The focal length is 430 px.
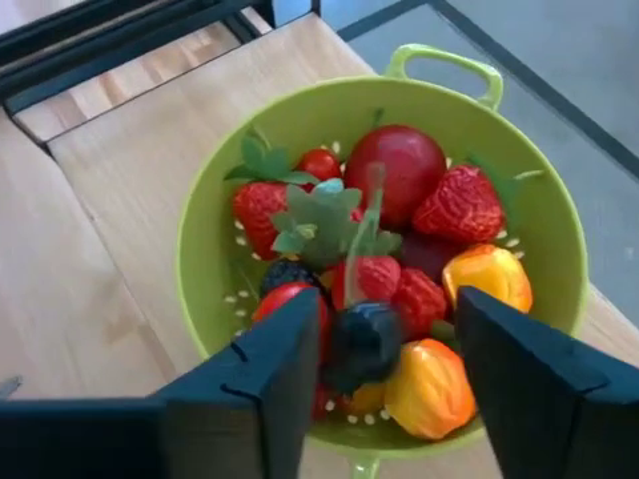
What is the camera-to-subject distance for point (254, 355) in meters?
0.07

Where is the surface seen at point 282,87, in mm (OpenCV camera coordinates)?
(-23, -98, 283)

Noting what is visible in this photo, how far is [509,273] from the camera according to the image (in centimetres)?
14.9

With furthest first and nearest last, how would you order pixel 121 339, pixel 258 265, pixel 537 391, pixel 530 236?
pixel 121 339, pixel 258 265, pixel 530 236, pixel 537 391

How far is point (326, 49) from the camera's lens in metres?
0.30

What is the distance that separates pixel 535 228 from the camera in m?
0.17

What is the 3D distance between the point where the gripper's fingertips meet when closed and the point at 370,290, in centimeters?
3.7

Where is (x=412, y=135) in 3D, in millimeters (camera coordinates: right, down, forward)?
(40, -45, 185)

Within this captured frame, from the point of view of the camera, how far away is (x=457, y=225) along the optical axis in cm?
16.2

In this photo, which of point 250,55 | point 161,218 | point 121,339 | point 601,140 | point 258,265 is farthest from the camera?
point 601,140

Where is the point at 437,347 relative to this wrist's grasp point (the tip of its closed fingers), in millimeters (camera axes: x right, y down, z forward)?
(19, 17, 31)

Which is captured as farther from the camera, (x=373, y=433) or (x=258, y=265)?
(x=258, y=265)

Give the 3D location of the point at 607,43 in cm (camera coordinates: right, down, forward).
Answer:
(115.8, -79.1, 164.2)

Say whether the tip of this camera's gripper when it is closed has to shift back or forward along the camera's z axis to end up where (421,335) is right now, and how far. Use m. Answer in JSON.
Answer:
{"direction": "forward", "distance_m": 0.040}

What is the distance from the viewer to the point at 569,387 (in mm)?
61

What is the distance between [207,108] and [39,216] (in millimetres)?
242

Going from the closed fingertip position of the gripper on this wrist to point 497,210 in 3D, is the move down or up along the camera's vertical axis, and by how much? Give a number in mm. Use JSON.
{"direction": "up", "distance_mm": 29}

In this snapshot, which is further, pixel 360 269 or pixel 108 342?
pixel 108 342

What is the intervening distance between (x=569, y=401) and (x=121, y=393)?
35.8 cm

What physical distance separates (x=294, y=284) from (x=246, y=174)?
0.06 metres

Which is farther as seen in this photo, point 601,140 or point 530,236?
point 601,140

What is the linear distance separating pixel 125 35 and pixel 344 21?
1432mm

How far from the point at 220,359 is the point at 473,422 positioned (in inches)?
3.81

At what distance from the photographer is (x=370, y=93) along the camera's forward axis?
7.60 inches

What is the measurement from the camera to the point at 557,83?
5.134 feet

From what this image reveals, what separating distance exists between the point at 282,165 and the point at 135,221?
0.332 ft

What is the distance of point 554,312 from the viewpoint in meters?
0.15
